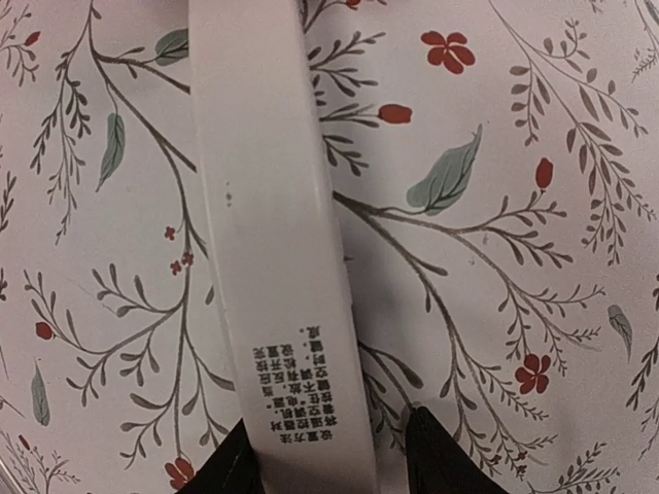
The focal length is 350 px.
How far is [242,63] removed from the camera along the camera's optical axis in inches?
2.79

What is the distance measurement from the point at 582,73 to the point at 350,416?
13.0 centimetres

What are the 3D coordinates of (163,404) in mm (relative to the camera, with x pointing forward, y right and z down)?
(99, -55, 53)

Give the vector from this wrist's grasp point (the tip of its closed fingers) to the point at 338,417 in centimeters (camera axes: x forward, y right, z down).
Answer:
(-2.3, 0.0, -1.6)

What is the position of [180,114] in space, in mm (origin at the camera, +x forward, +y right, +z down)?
(98, -47, -41)

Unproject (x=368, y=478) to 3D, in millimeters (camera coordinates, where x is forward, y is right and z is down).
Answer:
(70, 9, 55)

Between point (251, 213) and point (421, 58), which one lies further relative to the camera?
point (421, 58)

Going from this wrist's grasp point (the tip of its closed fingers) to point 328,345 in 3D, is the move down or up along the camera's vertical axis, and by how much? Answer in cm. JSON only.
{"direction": "up", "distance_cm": 3.2}

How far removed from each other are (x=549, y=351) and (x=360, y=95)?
0.097m

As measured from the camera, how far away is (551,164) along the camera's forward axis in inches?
3.63

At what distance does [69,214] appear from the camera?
10.1 centimetres

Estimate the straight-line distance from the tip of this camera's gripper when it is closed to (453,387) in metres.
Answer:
0.037

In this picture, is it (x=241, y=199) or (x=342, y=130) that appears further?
(x=342, y=130)

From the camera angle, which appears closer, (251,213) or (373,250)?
(251,213)

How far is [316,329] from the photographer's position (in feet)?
0.229

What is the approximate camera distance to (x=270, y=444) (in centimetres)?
7.1

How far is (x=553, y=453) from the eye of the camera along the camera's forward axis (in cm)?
9.2

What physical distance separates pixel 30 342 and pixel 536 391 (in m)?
0.188

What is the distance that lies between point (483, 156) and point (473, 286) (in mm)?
38

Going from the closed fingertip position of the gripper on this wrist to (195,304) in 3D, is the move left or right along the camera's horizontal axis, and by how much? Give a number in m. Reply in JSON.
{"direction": "left", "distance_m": 0.041}

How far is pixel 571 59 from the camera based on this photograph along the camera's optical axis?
0.091 m

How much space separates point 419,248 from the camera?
0.095 meters

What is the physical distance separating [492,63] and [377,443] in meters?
0.124

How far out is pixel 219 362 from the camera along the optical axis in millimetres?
98

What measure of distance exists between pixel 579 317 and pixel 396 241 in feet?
0.217
